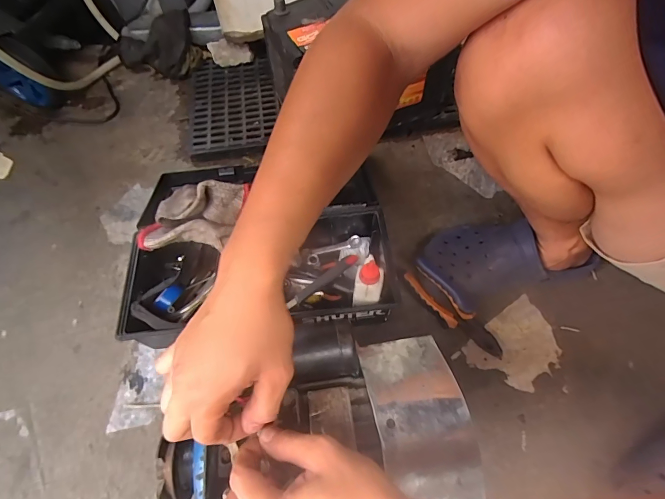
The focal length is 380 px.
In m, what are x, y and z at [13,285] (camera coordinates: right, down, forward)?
(-0.536, 0.060, 0.632)

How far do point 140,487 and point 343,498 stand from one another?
371 millimetres

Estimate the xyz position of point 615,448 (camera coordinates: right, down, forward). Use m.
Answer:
(0.368, 0.259, 0.488)

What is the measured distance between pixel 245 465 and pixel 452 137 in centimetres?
69.4

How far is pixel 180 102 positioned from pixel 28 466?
2.354 ft

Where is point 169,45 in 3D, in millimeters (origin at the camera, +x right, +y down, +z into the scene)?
(-367, -459, 848)

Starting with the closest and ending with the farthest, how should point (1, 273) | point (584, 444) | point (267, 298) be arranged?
point (267, 298) → point (584, 444) → point (1, 273)

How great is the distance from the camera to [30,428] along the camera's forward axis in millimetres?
519

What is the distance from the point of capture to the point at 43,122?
836 mm

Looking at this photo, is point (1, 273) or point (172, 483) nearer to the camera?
point (172, 483)

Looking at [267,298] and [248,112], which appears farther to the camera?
[248,112]

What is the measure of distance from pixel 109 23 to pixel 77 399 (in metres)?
0.839

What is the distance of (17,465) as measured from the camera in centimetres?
49.7

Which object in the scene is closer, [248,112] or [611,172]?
[611,172]

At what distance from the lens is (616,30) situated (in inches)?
8.78

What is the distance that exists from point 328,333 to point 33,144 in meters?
0.840

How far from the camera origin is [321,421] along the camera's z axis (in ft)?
1.161

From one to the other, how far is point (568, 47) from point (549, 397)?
463 mm

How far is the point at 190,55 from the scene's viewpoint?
0.865 m

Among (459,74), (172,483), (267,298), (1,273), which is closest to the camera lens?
(267,298)

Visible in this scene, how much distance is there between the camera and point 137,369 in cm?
55.6

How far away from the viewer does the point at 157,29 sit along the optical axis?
2.814 feet

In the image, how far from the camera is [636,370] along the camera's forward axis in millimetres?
537
